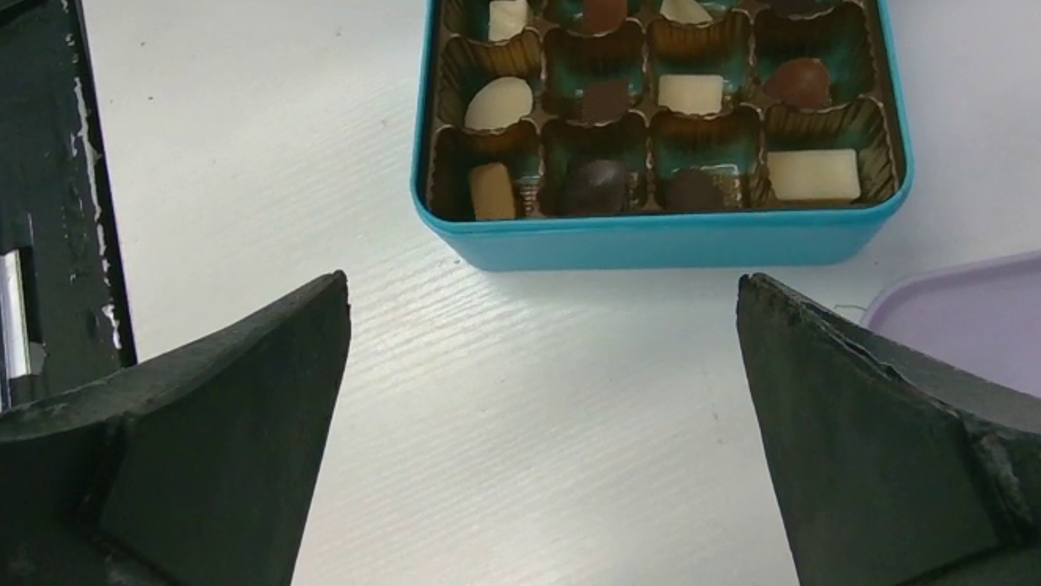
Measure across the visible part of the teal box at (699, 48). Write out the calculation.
Actual size ≈ 18.0 cm
Endpoints: (424, 53), (892, 45)
Size in pixels = sqrt((892 - 424)^2 + (53 - 45)^2) = 468 px
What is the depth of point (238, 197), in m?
0.343
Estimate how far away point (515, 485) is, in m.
0.273
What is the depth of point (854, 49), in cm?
26.9
